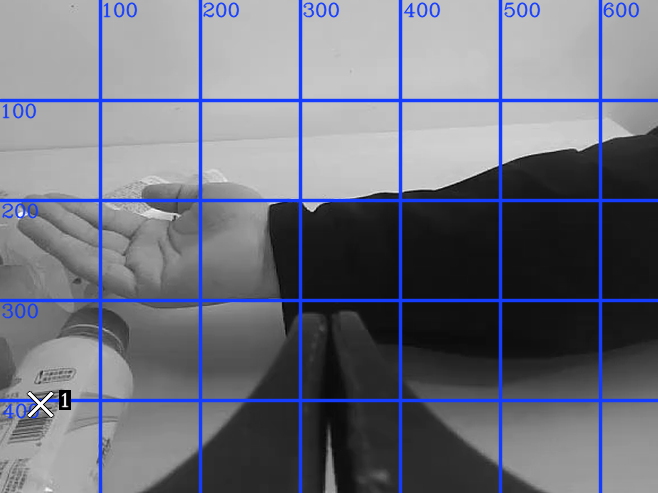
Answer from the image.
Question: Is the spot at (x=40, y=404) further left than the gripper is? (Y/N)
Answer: Y

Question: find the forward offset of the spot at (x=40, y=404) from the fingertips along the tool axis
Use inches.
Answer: about 4.8 inches

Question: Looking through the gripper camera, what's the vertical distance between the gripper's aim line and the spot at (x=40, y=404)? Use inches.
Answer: down 4.5 inches

